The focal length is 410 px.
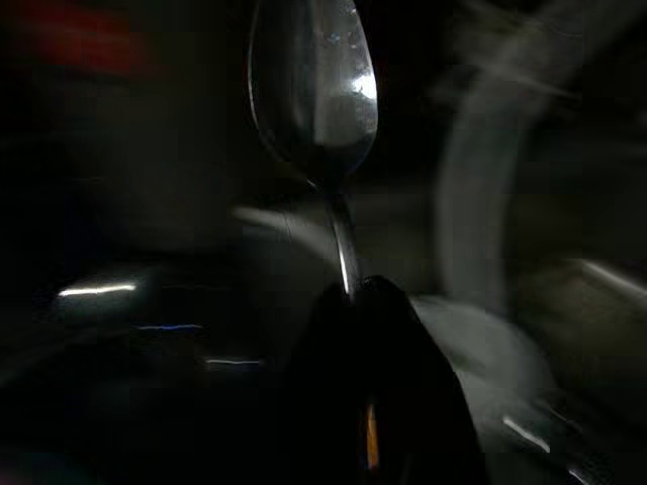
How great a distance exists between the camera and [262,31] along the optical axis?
111 mm

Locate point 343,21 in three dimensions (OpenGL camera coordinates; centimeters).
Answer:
(0.4, 5.9, -11.0)

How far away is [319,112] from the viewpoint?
116 mm

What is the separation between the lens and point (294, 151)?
0.390ft

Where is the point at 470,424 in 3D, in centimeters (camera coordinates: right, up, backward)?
(2.3, -3.0, -6.6)

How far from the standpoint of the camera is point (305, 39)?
0.111 metres

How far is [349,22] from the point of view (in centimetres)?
11.0

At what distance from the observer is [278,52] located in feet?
0.368

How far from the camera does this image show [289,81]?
4.49 inches

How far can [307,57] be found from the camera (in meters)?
0.112

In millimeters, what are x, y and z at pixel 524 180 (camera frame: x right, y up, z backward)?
(197, 59, -410)

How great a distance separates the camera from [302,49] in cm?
11.2
